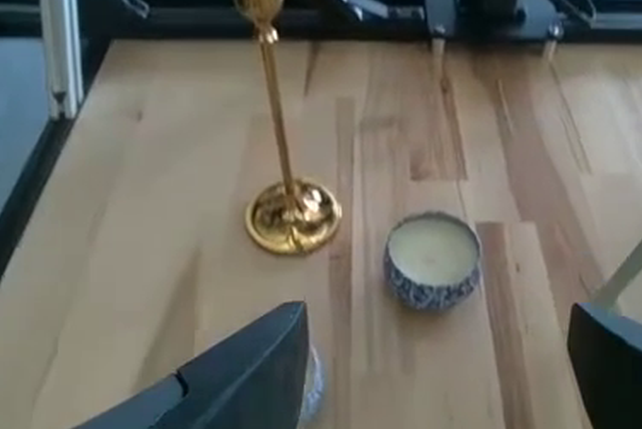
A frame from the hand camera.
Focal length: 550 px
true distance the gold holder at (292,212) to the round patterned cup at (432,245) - 10.2 cm
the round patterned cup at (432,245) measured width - 5.7 cm
